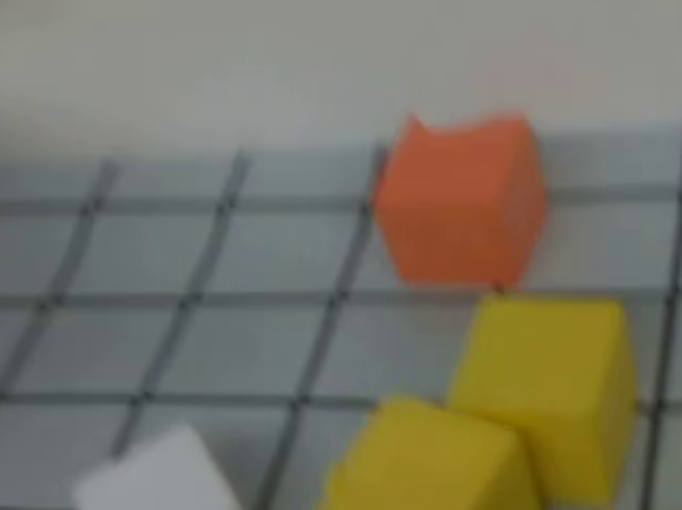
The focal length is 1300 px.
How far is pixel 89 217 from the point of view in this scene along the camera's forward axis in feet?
1.462

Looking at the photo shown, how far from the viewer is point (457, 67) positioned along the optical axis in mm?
409

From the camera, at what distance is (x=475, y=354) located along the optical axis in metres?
0.309

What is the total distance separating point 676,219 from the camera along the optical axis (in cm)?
37.4

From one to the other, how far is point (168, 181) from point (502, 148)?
0.133 metres

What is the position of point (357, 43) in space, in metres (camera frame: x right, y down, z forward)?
(0.005, -0.065, 0.411)

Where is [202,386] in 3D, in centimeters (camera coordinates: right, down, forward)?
(-4.0, 3.8, 37.5)

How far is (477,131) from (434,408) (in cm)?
10.6

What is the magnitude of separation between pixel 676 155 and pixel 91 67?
19.3cm

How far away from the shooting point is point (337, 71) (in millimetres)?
421

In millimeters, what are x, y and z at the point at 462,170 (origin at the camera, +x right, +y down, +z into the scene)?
(34, -24, 364)

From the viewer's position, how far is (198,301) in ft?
1.323

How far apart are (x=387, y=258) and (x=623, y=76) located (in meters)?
0.091

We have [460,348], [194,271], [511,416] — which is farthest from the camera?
[194,271]

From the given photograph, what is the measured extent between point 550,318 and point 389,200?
0.072 m

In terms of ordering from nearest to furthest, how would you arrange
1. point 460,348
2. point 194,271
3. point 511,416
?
1. point 511,416
2. point 460,348
3. point 194,271

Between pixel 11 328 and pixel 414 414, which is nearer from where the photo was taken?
pixel 414 414

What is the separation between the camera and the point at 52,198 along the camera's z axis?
18.06 inches

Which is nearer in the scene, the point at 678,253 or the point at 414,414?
the point at 414,414

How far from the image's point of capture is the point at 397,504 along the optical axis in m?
0.281

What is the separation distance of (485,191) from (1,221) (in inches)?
7.30

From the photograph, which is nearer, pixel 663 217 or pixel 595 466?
pixel 595 466

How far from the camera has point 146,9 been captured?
0.421m
